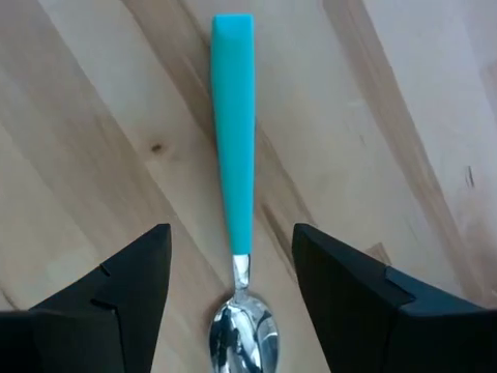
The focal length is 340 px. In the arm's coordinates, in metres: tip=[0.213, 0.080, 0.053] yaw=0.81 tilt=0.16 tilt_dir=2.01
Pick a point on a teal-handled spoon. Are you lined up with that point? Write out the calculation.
Teal-handled spoon: pixel (233, 197)
Where the gripper would land: (224, 200)
Gap right in the image ≈ 0.004 m
Gap up in the image ≈ 0.001 m
Image right, in the arm's axes = (cos(yaw), sin(yaw)) = (cos(0.81), sin(0.81)) = (0.689, 0.724)
Image up, in the arm's axes = (-sin(yaw), cos(yaw)) = (-0.724, 0.689)
Move = gap right × image right + gap up × image up = 0.004 × (0.689, 0.724) + 0.001 × (-0.724, 0.689) = (0.002, 0.004) m
New position = tip + move = (0.213, 0.080) + (0.002, 0.004) = (0.215, 0.084) m
Length of the move = √(0.002² + 0.004²) = 0.004 m
Lined up (within 0.02 m)? 0.004 < 0.02, so yes
